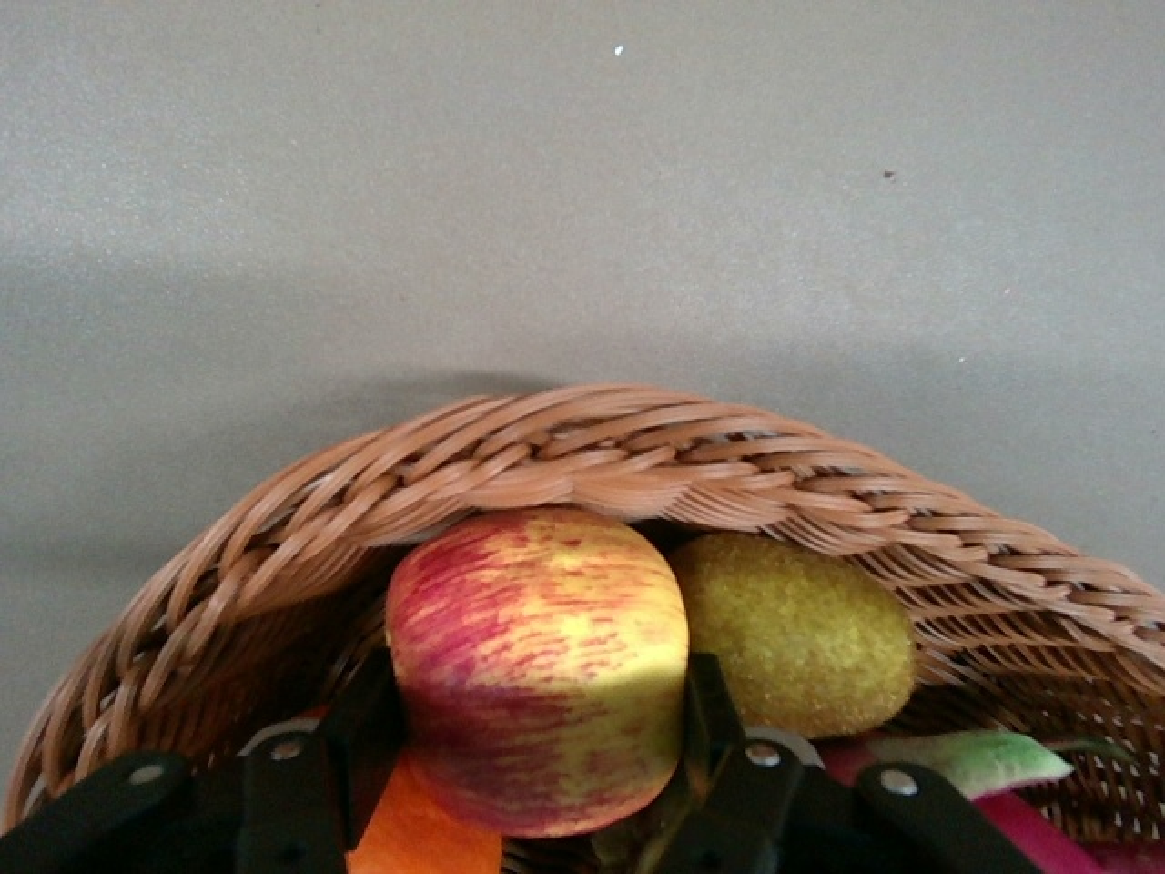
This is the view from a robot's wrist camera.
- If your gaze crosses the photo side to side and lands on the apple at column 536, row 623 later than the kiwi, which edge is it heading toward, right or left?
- left
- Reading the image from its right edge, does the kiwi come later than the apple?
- no
